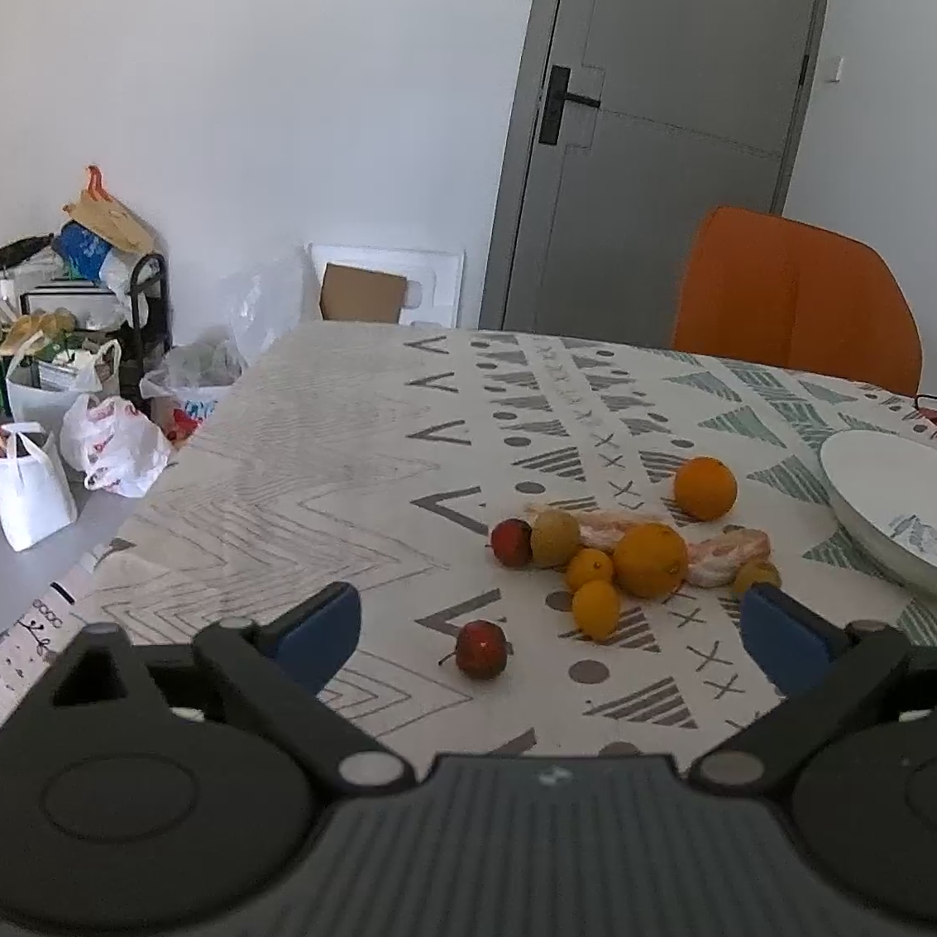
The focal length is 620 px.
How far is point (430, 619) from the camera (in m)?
0.276
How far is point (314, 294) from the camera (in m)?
1.633
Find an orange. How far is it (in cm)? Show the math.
Pixel: (704, 482)
Edge pixels: (679, 468), (730, 508)
Apparent size = sqrt((730 - 679)^2 + (508 - 468)^2) = 65 px
Physical size ≈ 4.2 cm
Depth = focal length * physical size / apparent size = 620 * 4.2 / 65 = 40.1 cm
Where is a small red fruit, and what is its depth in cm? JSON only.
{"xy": [510, 538], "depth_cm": 31.4}
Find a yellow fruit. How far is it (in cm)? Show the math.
Pixel: (652, 553)
Edge pixels: (650, 523), (650, 598)
Apparent size = 598 - 523 = 75 px
Physical size ≈ 3.9 cm
Depth = focal length * physical size / apparent size = 620 * 3.9 / 75 = 32.2 cm
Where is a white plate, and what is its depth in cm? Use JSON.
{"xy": [929, 516], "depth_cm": 43.5}
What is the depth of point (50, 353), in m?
1.257
